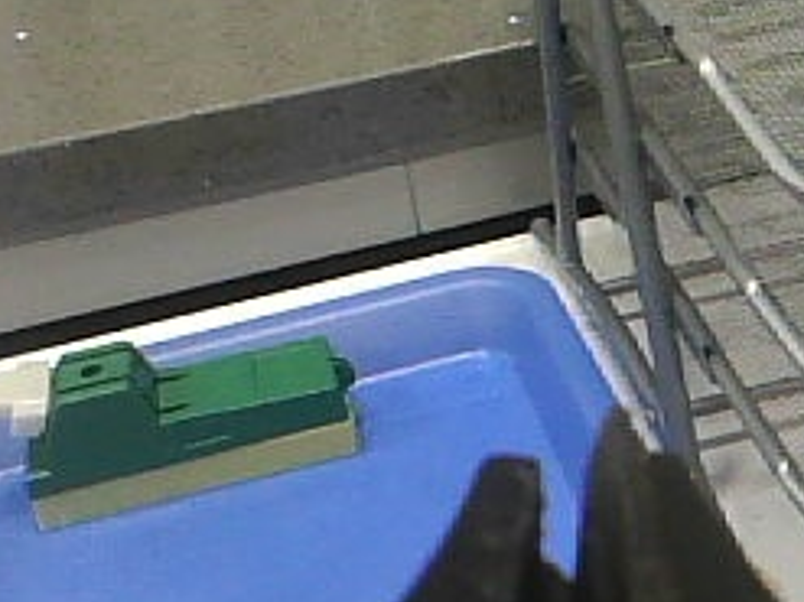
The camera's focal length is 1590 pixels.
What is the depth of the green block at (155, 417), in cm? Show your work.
Real size ≈ 11.9 cm
Edge pixels: (30, 447), (353, 372)
Size in pixels = √((353 − 30)² + (447 − 372)²) = 332 px
Distance = focal length × real size / size in pixels = 1590 × 11.9 / 332 = 57.0 cm
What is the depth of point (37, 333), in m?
0.721
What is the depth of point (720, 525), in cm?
10.4
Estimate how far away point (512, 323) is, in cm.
64.9
